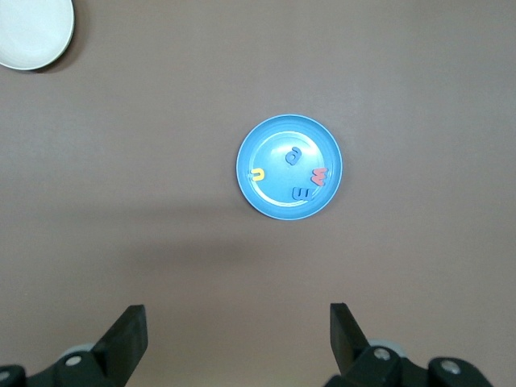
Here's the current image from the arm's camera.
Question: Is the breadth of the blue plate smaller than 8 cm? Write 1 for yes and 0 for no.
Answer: 0

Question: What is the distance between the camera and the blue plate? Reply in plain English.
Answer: Close to 59.8 cm.

